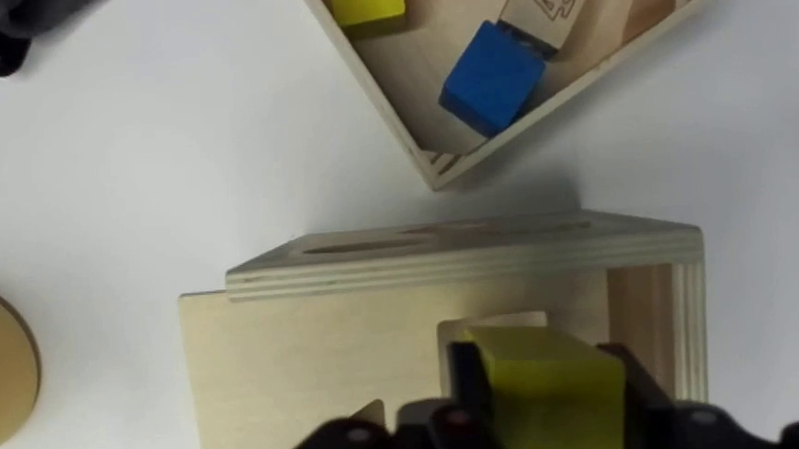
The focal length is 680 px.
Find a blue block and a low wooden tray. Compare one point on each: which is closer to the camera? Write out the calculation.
Blue block: pixel (490, 85), depth ≈ 26.4 cm
Low wooden tray: pixel (638, 5), depth ≈ 30.7 cm
Depths: 26.4 < 30.7
Answer: blue block
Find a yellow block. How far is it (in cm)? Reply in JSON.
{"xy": [556, 381], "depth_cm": 14.6}
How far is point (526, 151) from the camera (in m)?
0.329
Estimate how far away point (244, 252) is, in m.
0.336
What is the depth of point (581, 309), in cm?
21.4
